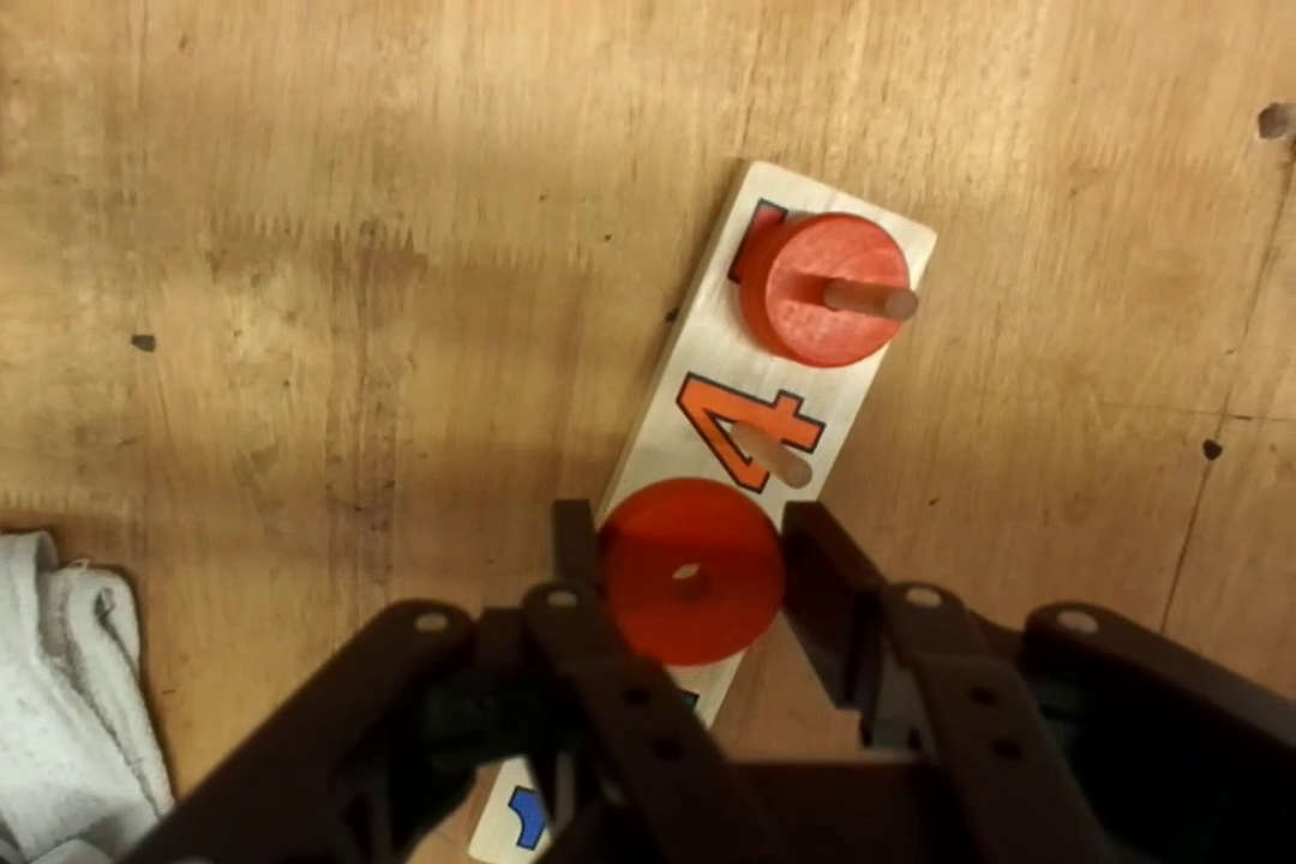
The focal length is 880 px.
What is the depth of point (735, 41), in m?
0.23
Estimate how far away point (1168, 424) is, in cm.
25.3
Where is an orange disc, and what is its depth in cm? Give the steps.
Location: (690, 553)
Edges: (681, 477), (704, 663)
Span in the image = √((704 − 681)² + (663 − 477)²) = 187 px
Physical span ≈ 3.5 cm
Depth = focal length × physical span / span in the image = 880 × 3.5 / 187 = 16.5 cm
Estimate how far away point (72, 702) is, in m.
0.24
